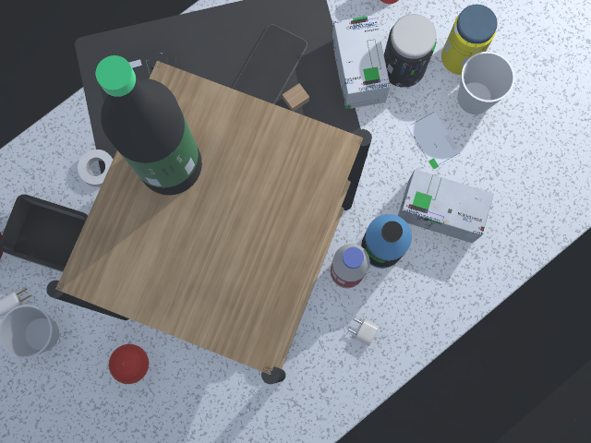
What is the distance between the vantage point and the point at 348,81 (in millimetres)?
1326

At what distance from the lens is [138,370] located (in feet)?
4.181

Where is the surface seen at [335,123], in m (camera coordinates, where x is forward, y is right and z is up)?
(1.396, 0.068, 0.165)

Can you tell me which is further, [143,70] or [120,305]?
[143,70]

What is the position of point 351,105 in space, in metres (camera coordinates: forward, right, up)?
(1.384, 0.093, 0.193)

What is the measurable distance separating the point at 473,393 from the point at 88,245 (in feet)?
4.839

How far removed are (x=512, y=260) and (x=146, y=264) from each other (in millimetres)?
654

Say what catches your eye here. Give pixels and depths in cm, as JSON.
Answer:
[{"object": "cup", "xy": [485, 82], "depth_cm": 139.3}, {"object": "jar", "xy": [409, 50], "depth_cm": 127.1}]

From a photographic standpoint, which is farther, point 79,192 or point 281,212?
point 79,192

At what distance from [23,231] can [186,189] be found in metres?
0.504

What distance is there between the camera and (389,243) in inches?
48.01

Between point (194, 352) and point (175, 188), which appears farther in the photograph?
point (194, 352)

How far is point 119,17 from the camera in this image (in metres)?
2.388

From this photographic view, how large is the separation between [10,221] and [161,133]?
630mm

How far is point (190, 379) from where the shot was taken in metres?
1.320

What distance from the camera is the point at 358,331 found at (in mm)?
1306

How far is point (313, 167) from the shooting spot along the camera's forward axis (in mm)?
981

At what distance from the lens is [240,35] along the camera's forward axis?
1.425 metres
